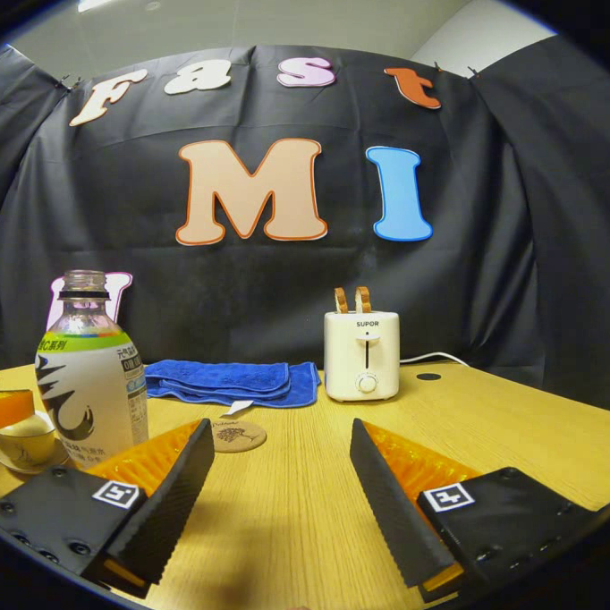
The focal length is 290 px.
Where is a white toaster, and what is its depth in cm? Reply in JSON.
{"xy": [363, 334], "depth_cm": 44.7}
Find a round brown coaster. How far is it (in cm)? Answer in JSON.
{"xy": [240, 435], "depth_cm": 34.6}
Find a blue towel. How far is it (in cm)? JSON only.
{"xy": [303, 377], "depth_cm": 59.2}
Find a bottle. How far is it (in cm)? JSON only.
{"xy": [88, 366], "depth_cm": 11.6}
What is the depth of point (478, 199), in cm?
67.2
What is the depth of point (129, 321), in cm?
70.3
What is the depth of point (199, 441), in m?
0.124
